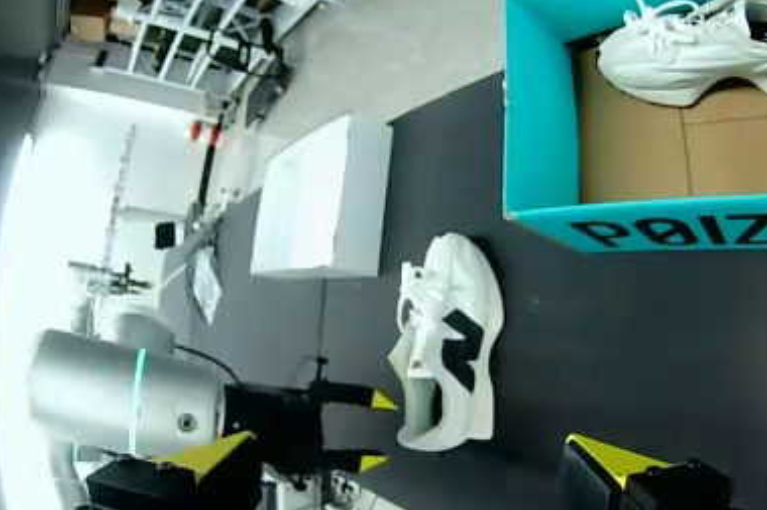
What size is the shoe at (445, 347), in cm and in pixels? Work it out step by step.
Real size ≈ 28.1 cm
Opposite edges: (436, 449), (456, 235)
Apparent size = √((456 - 436)² + (449 - 235)²) = 215 px
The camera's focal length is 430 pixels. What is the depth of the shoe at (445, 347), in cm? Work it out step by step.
Depth = focal length × real size / apparent size = 430 × 28.1 / 215 = 56.2 cm
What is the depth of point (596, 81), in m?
0.458
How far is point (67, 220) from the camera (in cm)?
335.0
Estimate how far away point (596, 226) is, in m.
0.356
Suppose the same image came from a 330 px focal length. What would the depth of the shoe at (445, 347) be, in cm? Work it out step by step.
Depth = focal length × real size / apparent size = 330 × 28.1 / 215 = 43.1 cm
